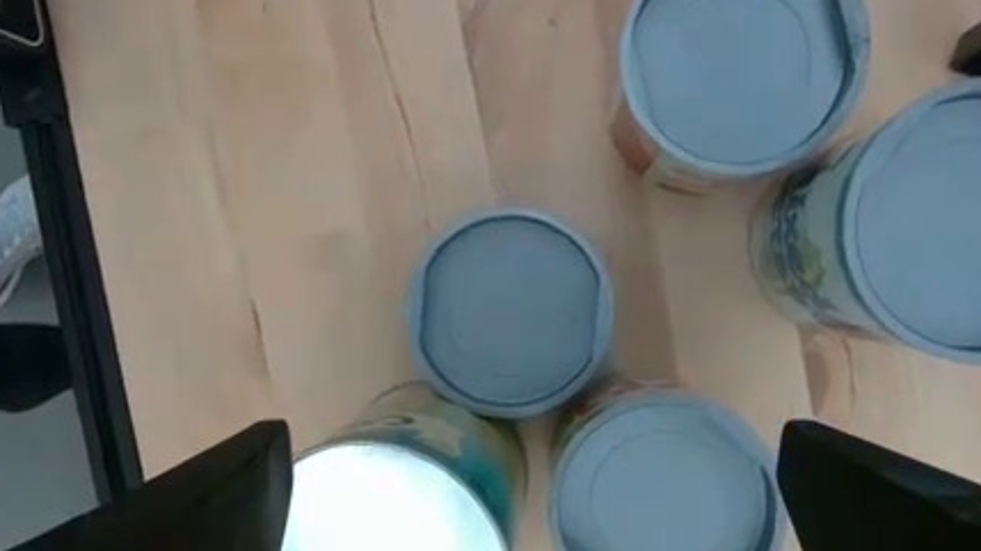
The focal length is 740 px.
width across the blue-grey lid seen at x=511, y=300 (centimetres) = 6.2
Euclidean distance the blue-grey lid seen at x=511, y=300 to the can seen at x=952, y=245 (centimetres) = 11.8
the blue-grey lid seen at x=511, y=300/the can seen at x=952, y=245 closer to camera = can
